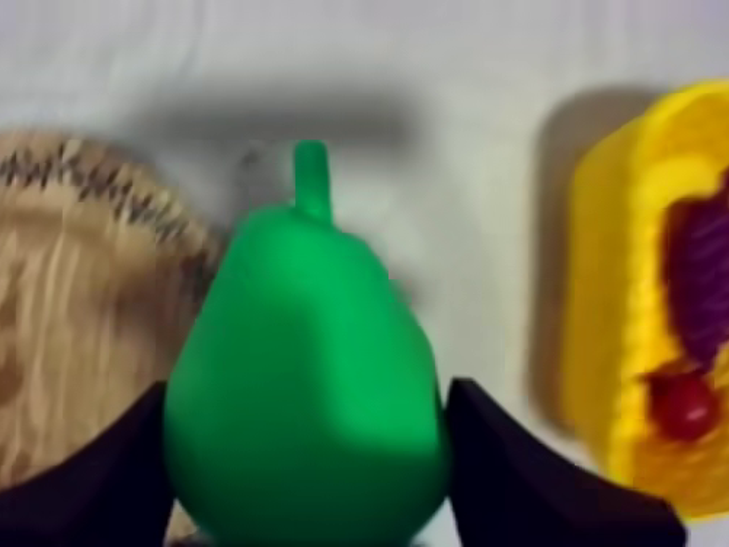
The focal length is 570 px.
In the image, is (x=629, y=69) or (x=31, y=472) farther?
(x=629, y=69)

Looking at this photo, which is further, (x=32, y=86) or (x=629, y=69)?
(x=629, y=69)

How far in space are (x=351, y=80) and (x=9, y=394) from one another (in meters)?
0.275

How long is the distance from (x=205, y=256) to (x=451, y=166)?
14.4 cm

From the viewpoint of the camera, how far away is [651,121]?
0.212m

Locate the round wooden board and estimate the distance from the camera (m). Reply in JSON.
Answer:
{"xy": [5, 335], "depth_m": 0.285}

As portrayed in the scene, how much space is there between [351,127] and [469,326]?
130 mm

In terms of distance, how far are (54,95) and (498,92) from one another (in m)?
0.260

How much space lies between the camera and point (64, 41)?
0.920ft

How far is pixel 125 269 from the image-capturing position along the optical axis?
288mm

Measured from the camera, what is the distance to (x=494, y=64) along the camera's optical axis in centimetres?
31.3

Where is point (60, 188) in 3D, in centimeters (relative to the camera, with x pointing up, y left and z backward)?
(4.8, 16.8, -27.9)

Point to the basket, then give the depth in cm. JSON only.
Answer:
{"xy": [601, 291], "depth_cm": 25.4}

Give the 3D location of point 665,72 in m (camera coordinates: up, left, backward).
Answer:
(0.136, -0.206, -0.328)

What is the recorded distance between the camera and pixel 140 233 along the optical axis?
0.935ft

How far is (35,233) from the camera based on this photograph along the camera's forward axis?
28.3 cm

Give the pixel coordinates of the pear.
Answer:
[303, 387]

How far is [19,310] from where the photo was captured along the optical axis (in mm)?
285

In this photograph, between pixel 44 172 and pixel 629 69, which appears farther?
pixel 629 69

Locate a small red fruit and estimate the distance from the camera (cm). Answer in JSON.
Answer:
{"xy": [681, 409], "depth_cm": 30.8}

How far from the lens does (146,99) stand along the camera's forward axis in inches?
11.40
